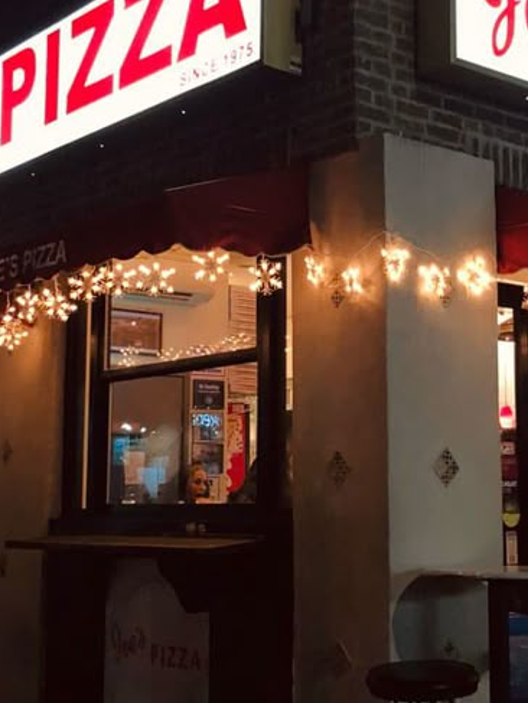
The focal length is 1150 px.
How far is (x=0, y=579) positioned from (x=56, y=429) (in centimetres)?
117

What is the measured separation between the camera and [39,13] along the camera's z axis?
857 cm

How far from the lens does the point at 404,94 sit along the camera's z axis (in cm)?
573

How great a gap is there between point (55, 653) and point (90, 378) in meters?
1.79

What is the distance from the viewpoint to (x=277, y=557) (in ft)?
19.4

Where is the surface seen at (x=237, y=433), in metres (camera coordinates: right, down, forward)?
(-0.15, 0.47, 6.67)

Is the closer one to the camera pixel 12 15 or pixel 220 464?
pixel 220 464

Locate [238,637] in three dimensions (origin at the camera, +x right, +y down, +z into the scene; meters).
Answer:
(-0.13, 1.50, 6.11)

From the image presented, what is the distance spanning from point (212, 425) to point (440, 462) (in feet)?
5.90

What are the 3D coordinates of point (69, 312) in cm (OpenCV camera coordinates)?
(-128, -26, 778)

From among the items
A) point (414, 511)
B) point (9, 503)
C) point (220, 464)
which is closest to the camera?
point (414, 511)

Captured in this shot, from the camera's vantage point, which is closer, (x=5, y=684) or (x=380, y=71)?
(x=380, y=71)

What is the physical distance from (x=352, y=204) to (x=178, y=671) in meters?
2.85

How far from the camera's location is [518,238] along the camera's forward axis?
5.84 meters

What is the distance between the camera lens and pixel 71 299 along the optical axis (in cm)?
774

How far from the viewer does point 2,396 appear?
27.5ft

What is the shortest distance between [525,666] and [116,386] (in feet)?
10.8

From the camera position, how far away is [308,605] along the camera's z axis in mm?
5630

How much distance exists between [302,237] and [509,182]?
4.26 ft

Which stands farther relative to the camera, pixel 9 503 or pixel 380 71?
pixel 9 503

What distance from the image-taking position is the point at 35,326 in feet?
26.5

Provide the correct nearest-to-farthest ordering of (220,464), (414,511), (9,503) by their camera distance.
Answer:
(414,511), (220,464), (9,503)

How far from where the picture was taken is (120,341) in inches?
304
